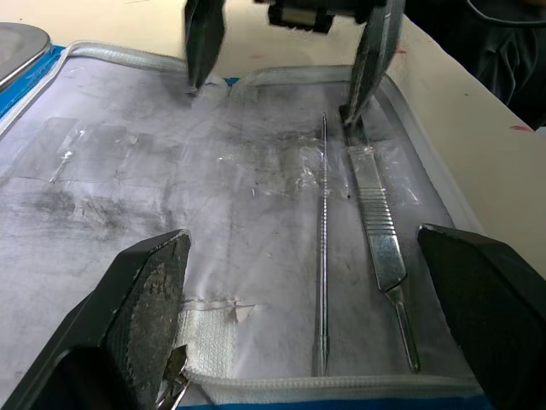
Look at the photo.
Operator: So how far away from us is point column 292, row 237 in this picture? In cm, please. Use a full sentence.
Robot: From where the picture was taken, point column 292, row 237 is about 10.4 cm away.
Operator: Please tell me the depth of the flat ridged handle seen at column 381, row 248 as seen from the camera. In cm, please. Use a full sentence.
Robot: The flat ridged handle seen at column 381, row 248 is at a depth of 10.2 cm.
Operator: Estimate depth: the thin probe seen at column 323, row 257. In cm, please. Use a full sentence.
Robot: Seen from the camera, the thin probe seen at column 323, row 257 lies at a depth of 9.9 cm.
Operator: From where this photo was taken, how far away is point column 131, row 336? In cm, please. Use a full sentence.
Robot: From the viewpoint of this photo, point column 131, row 336 is 6.2 cm away.
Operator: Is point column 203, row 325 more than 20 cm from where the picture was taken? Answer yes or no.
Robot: no
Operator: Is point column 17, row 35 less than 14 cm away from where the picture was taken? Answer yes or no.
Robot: no
